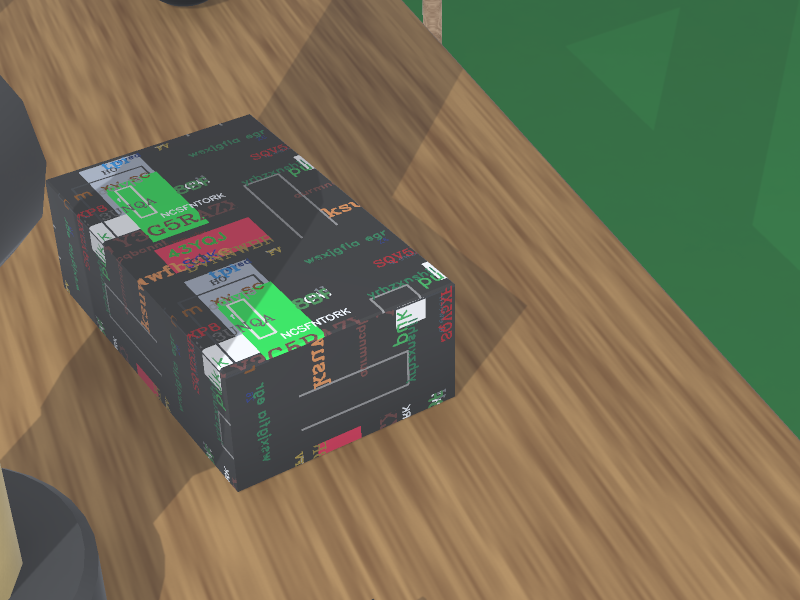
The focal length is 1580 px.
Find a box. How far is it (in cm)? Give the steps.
Location: (254, 296)
Endpoints: (142, 379), (353, 201)
Size in pixels = sqrt((353 - 142)**2 + (379 - 201)**2) = 276 px
Actual size ~ 11.2 cm
Depth = focal length * actual size / size in pixels = 1580 * 11.2 / 276 = 64.1 cm
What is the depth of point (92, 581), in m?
0.511
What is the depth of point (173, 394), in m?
0.616
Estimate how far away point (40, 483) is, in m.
0.545
